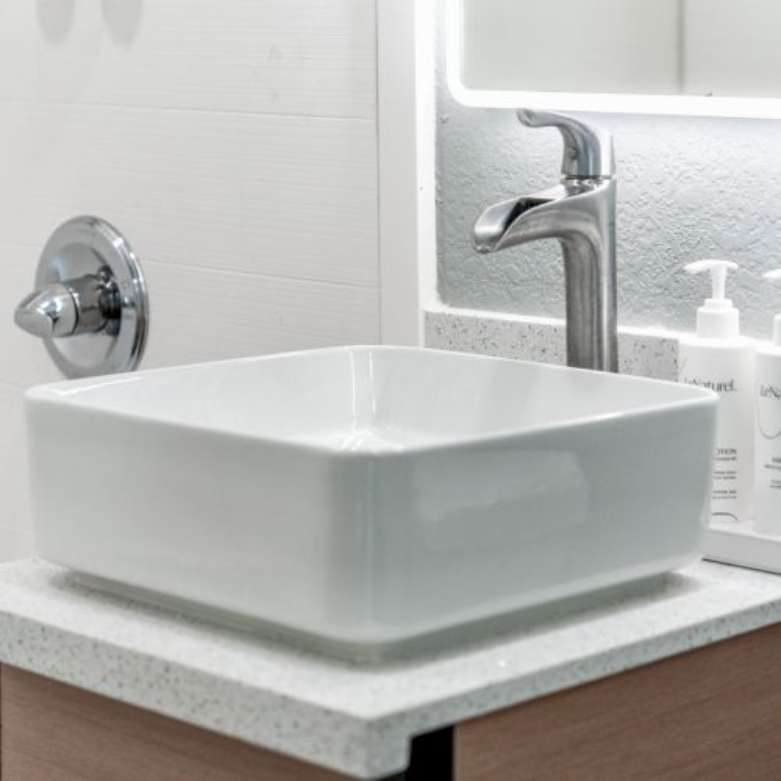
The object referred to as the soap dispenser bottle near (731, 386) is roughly 0.2 m long.
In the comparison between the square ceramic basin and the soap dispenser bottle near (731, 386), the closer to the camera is the square ceramic basin.
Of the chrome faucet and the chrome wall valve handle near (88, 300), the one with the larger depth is the chrome wall valve handle.
